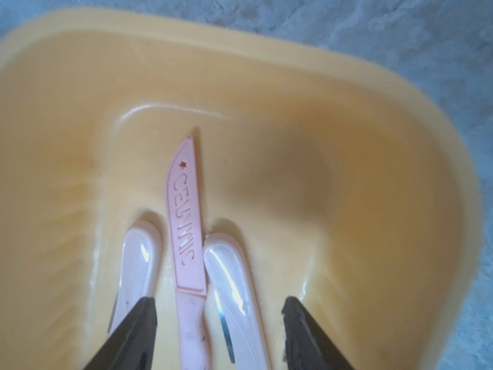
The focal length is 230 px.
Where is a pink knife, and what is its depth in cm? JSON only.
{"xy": [181, 176], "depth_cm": 13.0}
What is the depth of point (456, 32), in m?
0.115
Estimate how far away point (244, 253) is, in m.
0.141
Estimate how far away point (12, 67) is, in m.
0.076
